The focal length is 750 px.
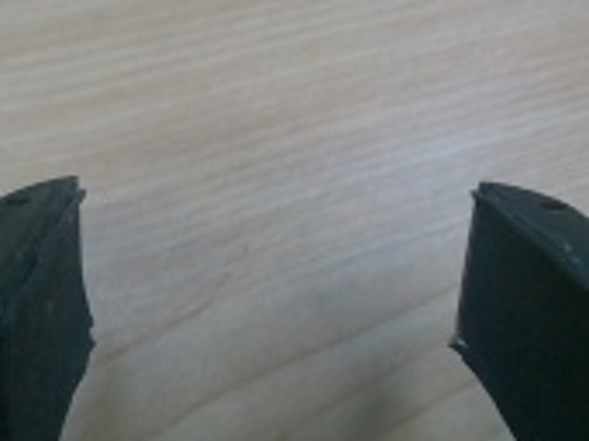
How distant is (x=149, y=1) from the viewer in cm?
14.8

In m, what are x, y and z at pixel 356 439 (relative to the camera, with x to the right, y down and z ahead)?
(0.009, 0.032, 0.112)

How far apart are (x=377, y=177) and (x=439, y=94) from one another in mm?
23

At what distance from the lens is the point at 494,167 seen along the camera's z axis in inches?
5.46

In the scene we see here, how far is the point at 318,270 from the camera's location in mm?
124

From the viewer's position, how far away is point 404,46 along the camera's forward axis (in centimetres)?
15.0

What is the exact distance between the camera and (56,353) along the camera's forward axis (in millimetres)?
82

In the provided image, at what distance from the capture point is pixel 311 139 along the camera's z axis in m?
0.136

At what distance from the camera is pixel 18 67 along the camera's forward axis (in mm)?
136

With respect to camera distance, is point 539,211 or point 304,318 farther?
point 304,318

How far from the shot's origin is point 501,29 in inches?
6.08

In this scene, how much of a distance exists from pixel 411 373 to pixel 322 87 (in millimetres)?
56

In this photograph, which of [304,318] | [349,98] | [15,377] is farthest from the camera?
[349,98]

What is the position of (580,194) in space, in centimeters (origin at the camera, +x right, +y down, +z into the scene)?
(5.0, -0.5, 13.8)

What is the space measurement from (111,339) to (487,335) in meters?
0.055

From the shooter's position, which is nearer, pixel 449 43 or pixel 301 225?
pixel 301 225

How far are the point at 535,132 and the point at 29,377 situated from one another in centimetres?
10.4

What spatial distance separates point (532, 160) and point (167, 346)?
7.4 centimetres

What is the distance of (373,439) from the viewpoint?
113mm

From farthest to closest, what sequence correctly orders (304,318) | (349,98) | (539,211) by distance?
1. (349,98)
2. (304,318)
3. (539,211)

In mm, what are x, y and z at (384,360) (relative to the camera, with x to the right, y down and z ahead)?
(13, 22, 118)

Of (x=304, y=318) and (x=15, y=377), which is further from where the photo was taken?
(x=304, y=318)

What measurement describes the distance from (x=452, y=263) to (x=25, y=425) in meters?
0.078
